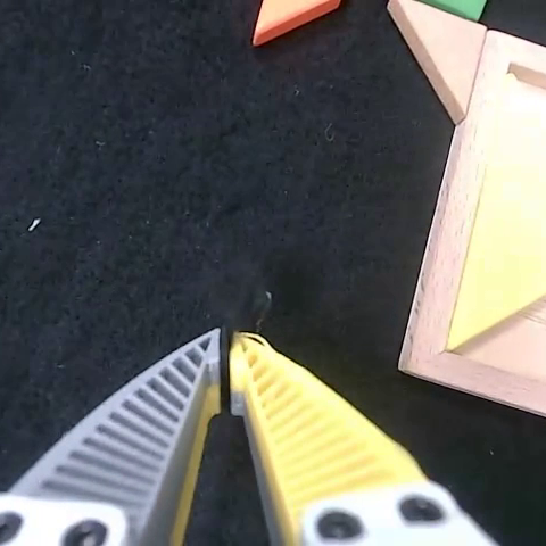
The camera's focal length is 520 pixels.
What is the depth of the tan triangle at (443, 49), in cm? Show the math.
Actual size ≈ 2.7 cm
Endpoints: (420, 64), (484, 26)
Apparent size = √((484 − 420)² + (64 − 26)²) = 74 px
Depth = focal length × actual size / apparent size = 520 × 2.7 / 74 = 19.0 cm
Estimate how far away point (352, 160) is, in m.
0.170
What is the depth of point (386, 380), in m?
0.159
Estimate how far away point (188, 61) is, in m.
0.170
